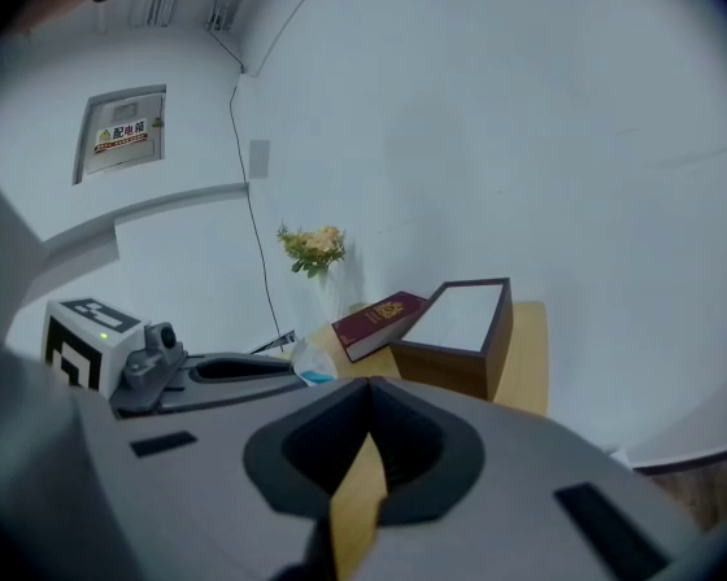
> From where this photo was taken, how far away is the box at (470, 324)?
33.8 centimetres
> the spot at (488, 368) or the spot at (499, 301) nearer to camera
the spot at (488, 368)
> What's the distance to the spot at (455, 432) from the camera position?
5.2 centimetres
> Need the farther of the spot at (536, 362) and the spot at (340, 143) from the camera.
the spot at (340, 143)
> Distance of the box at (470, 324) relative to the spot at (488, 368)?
18.1 centimetres
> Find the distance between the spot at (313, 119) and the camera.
54.1 centimetres
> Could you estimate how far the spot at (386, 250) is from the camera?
54.0 centimetres
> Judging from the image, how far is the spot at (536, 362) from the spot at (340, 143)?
70.3 centimetres
